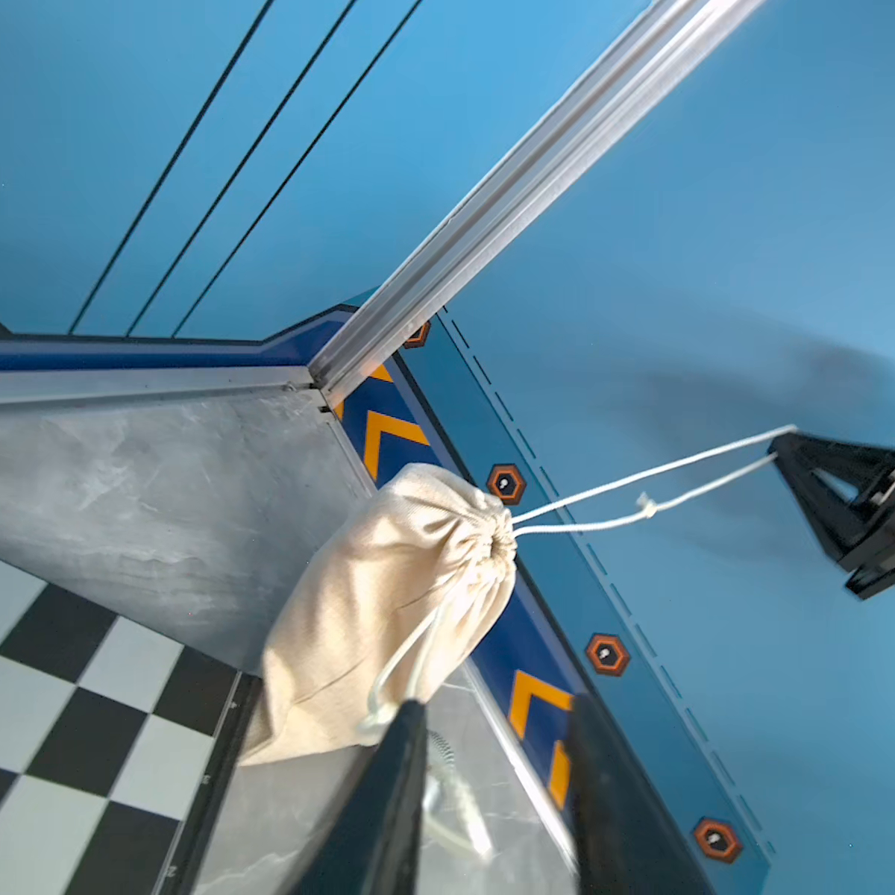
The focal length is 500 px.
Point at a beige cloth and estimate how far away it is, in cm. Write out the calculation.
Location: (423, 548)
Edges: (248, 764), (491, 495)
Size in the image = √((491 - 248)² + (764 - 495)²) = 363 px
Physical size ≈ 21.4 cm
Depth = focal length × physical size / size in the image = 500 × 21.4 / 363 = 29.5 cm
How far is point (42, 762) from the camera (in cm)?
21.5
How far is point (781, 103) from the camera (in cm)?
41.3
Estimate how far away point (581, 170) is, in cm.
46.8
